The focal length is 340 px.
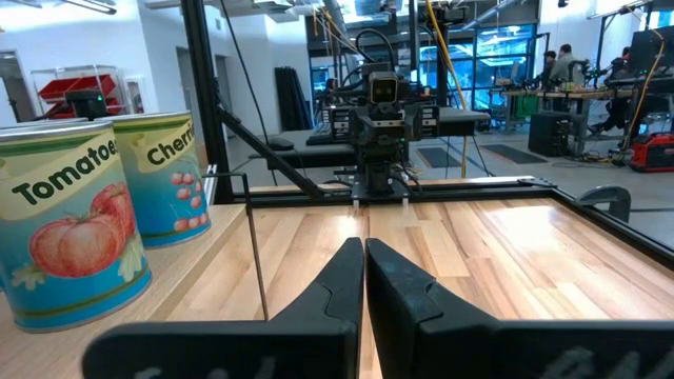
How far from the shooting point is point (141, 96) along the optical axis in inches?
200.42

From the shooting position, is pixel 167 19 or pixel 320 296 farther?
pixel 167 19

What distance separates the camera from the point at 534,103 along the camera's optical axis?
17.247 feet

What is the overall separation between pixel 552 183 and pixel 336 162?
611mm

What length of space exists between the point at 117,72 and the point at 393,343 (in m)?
6.04

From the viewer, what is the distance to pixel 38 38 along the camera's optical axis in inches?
182.59

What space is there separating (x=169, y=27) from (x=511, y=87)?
5.38 m

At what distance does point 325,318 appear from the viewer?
5.8 cm

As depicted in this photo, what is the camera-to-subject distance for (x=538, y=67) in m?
5.07

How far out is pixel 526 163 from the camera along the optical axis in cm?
436.9

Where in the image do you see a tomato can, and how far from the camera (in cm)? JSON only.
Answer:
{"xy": [63, 227], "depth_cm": 16.6}

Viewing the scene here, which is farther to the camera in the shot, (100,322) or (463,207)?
(463,207)

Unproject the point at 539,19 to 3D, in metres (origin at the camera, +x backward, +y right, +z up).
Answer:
(-4.938, 2.979, 2.519)

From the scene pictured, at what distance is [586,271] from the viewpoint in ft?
1.50

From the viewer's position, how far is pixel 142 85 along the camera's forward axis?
16.548ft

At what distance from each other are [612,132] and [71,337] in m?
5.82

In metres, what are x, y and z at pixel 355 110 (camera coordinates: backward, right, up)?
(-0.574, 0.033, 0.137)

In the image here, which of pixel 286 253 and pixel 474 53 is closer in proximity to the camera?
pixel 286 253

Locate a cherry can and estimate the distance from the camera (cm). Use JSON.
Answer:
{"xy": [158, 173], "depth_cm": 24.9}
